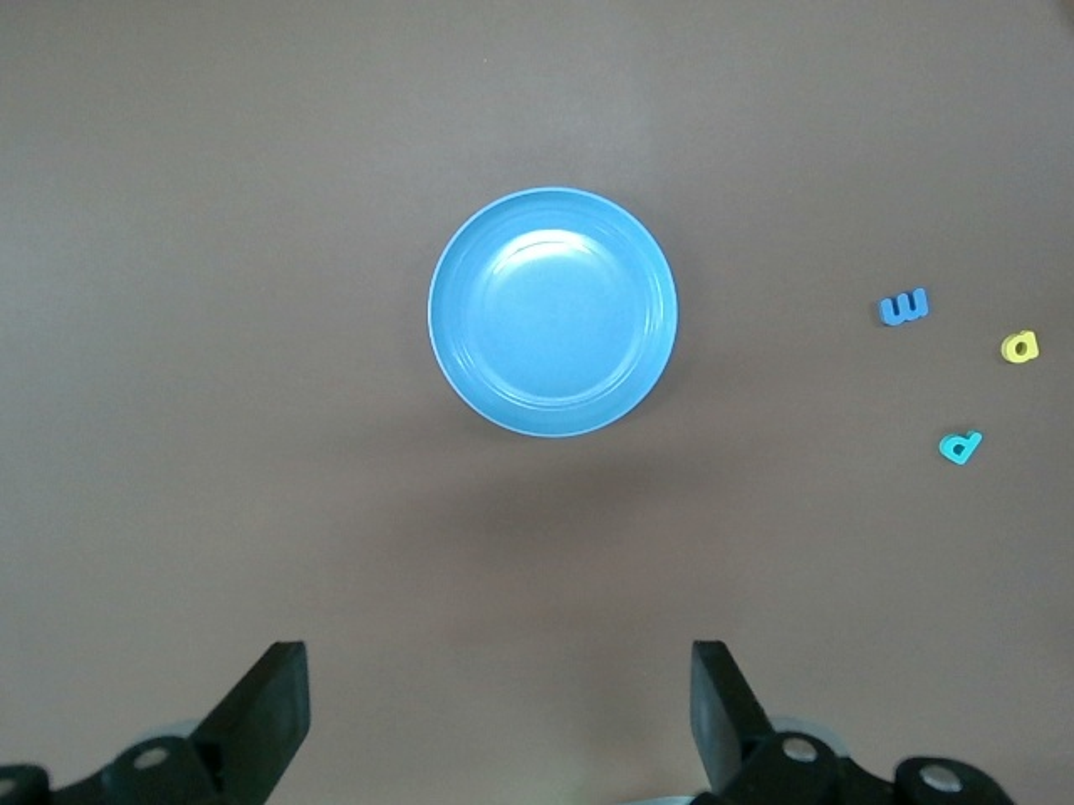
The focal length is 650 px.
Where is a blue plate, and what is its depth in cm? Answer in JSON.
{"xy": [554, 309], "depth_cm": 53.4}
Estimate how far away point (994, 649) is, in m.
0.608
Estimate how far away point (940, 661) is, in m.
0.610
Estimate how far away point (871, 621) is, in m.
0.601
